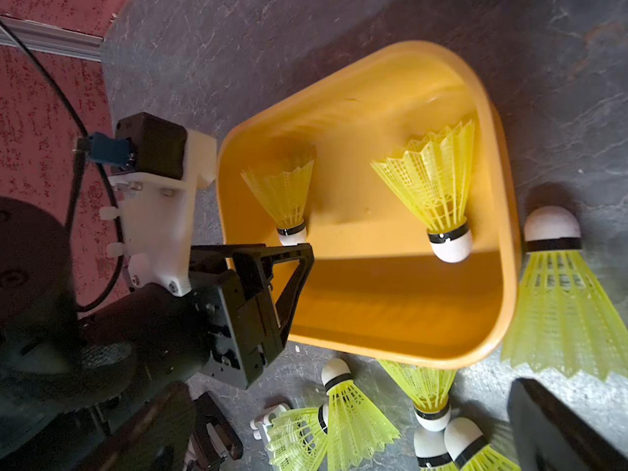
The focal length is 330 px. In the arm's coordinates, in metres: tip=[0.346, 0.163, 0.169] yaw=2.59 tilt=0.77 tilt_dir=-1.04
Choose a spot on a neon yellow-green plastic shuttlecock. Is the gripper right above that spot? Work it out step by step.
Neon yellow-green plastic shuttlecock: at (363, 431)
Going straight down, the gripper lands at: (512, 272)
Gap right in the picture ≈ -0.089 m
Gap up in the picture ≈ -0.130 m
Picture right, in the arm's axes = (cos(yaw), sin(yaw)) = (cos(2.59), sin(2.59)) = (-0.852, 0.524)
Picture up, in the arm's axes = (-sin(yaw), cos(yaw)) = (-0.524, -0.852)
Move = gap right × picture right + gap up × picture up = -0.089 × (-0.852, 0.524) + (-0.130) × (-0.524, -0.852) = (0.144, 0.064) m
Goal = tip + move = (0.346, 0.163) + (0.144, 0.064) = (0.490, 0.227) m
Distance to move = √(0.144² + 0.064²) = 0.158 m
Lined up (within 0.02 m)? 0.158 ≥ 0.02, so no
